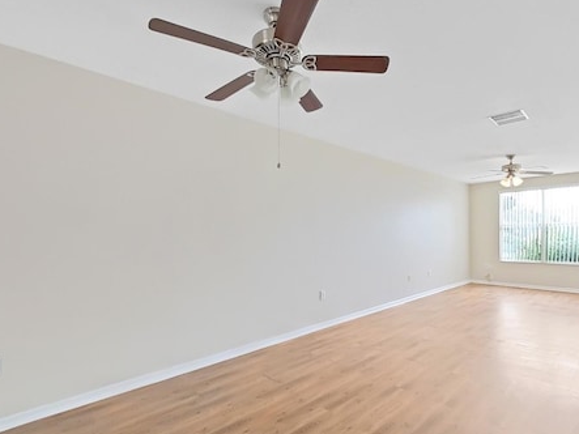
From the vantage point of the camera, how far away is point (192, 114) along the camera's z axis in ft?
11.4

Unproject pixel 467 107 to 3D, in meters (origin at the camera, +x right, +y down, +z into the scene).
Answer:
(1.74, -1.05, 3.16)

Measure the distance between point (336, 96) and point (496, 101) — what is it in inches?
57.6

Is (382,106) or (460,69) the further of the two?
(382,106)

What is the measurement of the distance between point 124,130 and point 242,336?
2.23 m

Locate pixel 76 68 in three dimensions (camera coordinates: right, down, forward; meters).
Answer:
(-1.54, -1.09, 2.89)

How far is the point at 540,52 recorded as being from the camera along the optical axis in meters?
2.14

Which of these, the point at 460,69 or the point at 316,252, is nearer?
the point at 460,69

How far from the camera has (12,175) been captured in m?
2.63

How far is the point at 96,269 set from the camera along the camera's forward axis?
2894 millimetres

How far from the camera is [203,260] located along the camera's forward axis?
3460 millimetres

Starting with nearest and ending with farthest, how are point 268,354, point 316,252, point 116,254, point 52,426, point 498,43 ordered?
point 498,43 < point 52,426 < point 116,254 < point 268,354 < point 316,252

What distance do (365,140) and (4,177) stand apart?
11.5 feet

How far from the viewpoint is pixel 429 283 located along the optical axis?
6399 millimetres

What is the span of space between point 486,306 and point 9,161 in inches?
237

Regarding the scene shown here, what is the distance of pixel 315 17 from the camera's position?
6.58 feet

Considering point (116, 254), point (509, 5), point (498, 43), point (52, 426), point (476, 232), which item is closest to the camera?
point (509, 5)

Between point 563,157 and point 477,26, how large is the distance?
436 centimetres

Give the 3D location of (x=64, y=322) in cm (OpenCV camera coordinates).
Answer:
(-160, 78, 274)

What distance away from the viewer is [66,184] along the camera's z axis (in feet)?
9.22

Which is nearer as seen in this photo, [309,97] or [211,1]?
[211,1]

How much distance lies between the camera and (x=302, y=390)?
2.72m

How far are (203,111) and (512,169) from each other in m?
4.65
